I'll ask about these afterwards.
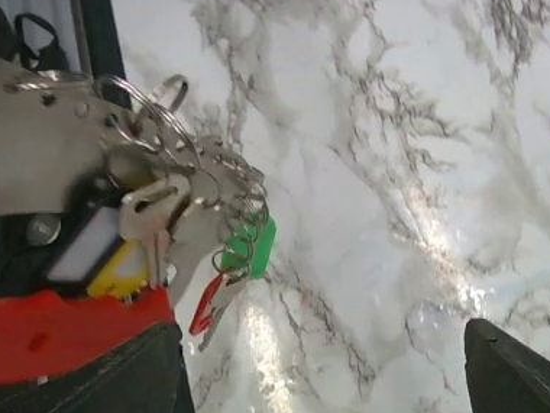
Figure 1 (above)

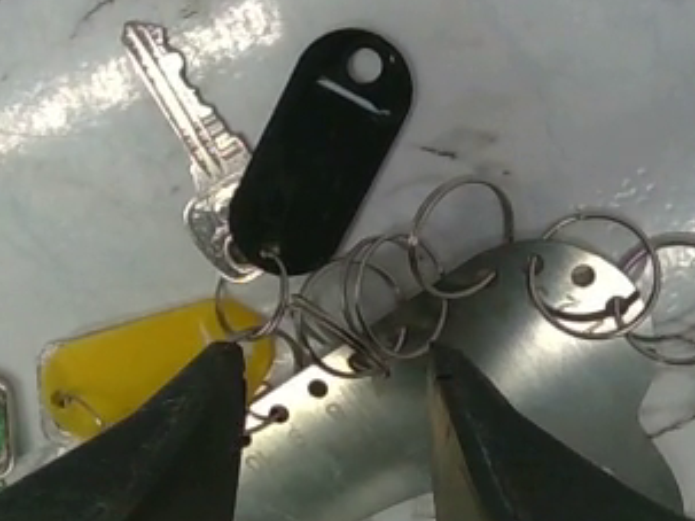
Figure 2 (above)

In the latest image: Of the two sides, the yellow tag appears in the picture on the left.
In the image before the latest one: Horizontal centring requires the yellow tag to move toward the right.
